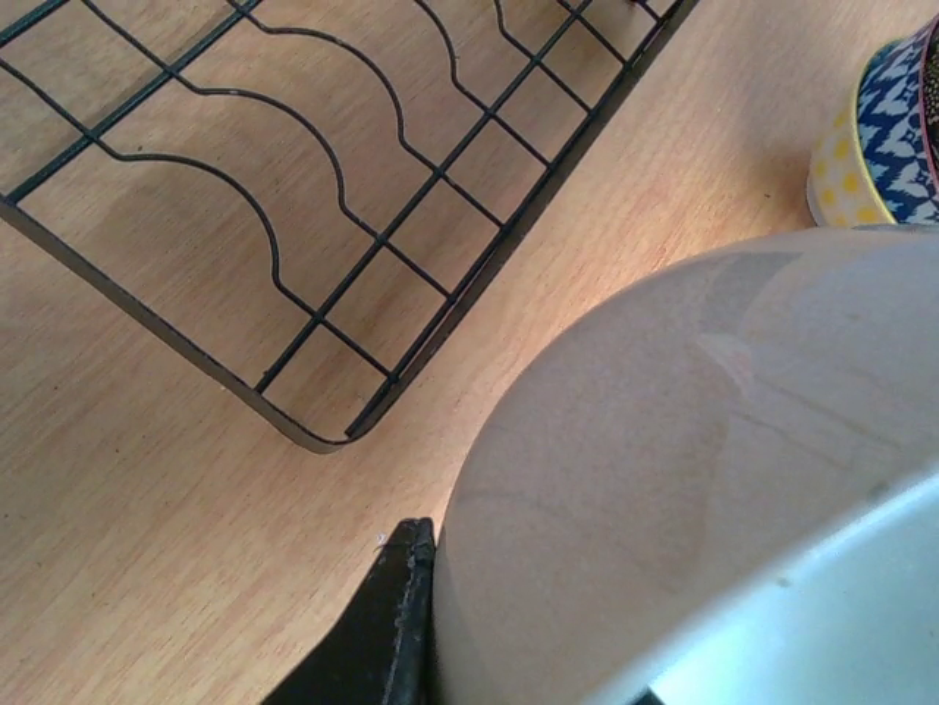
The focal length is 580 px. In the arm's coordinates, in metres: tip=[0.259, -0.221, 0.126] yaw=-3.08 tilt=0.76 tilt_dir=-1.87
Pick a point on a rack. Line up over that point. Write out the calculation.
Rack: at (314, 316)
Going straight down, the gripper lands at: (468, 551)
Gap right in the picture ≈ -0.024 m
Gap up in the picture ≈ 0.072 m
Picture right, in the arm's axes = (cos(yaw), sin(yaw)) = (cos(-3.08), sin(-3.08)) = (-0.998, -0.062)
Picture up, in the arm's axes = (-sin(yaw), cos(yaw)) = (0.062, -0.998)
Move = gap right * picture right + gap up * picture up = -0.024 * (-0.998, -0.062) + 0.072 * (0.062, -0.998) = (0.028, -0.070) m
Goal = tip + move = (0.259, -0.221) + (0.028, -0.070) = (0.287, -0.291) m
Distance to move = sqrt(0.028^2 + (-0.070)^2) = 0.075 m
Lined up before moving (within 0.02 m)? 0.075 >= 0.02, so no
